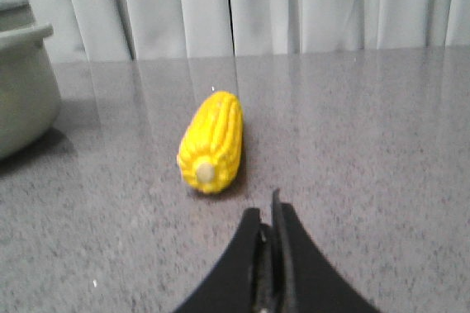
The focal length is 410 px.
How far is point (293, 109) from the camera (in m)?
0.496
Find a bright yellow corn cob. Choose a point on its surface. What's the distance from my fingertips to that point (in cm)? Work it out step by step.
Where the fingertips would meet: at (272, 237), depth ≈ 11.7 cm
Bright yellow corn cob: at (208, 158), depth ≈ 30.6 cm
Forward = object depth - fingertip depth = 30.6 - 11.7 = 18.9 cm
Right of the fingertips ≈ -4.3 cm
Down from the fingertips ≈ -0.8 cm
Total distance = √(forward² + right² + down²) = √(18.9² + (-4.3)² + (-0.8)²) = 19.4 cm
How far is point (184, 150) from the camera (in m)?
0.313
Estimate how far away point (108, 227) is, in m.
0.297
